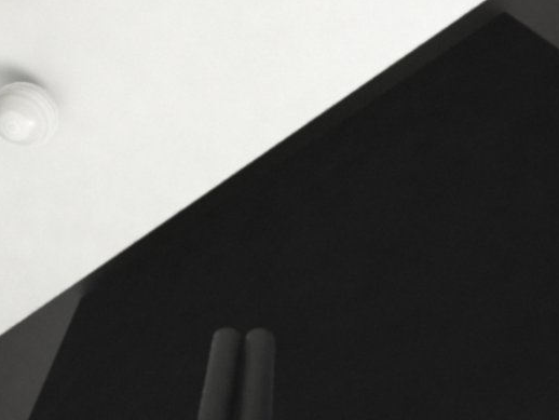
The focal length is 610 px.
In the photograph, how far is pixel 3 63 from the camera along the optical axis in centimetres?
37.7

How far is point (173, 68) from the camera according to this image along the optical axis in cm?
38.0

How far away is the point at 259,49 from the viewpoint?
374mm

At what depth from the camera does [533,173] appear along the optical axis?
68.9cm

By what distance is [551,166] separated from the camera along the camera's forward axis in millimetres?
678

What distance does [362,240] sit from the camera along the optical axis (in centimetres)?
80.9

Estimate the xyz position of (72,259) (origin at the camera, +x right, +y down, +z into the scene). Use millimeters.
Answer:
(-155, 37, 453)

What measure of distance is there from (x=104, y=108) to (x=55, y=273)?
0.144 m

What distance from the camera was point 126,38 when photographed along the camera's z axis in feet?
1.215

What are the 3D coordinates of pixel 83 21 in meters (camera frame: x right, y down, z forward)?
(-0.118, -0.113, 0.365)

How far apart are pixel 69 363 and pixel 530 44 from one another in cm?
95.8

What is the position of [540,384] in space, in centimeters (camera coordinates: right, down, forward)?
(21.1, 14.2, 49.1)

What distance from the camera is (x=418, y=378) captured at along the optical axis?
1.889 ft

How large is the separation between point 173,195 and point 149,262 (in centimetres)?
85.1

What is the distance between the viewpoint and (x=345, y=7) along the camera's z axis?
14.26 inches
